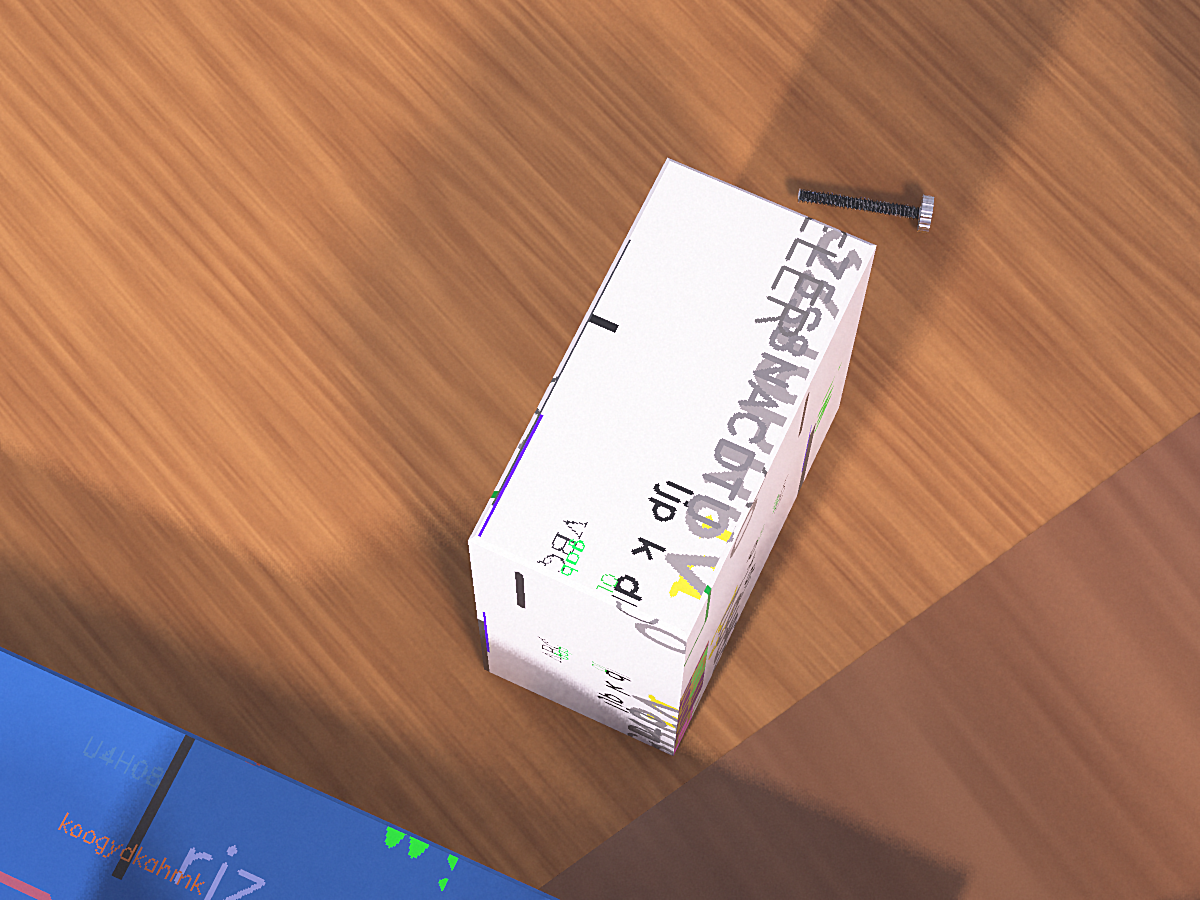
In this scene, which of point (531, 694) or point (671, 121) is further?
point (671, 121)

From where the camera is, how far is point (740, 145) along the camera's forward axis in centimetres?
51.8

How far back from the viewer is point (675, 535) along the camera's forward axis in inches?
16.27

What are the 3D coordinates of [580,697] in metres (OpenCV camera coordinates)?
(-0.003, 0.043, 0.465)

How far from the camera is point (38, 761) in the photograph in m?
0.44

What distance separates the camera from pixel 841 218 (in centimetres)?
51.2

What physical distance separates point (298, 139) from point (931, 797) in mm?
176

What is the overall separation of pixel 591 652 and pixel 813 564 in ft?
0.21

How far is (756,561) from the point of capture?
18.39 inches

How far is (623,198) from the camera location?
20.22 inches

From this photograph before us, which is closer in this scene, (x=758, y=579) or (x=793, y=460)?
(x=793, y=460)

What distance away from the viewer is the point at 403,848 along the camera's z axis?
431mm

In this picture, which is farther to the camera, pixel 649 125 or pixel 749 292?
pixel 649 125

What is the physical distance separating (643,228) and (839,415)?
3.17 inches

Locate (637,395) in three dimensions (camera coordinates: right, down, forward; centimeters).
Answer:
(0.6, -0.9, 42.2)

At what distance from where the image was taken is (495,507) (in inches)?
16.33

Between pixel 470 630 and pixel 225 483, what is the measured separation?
0.177ft
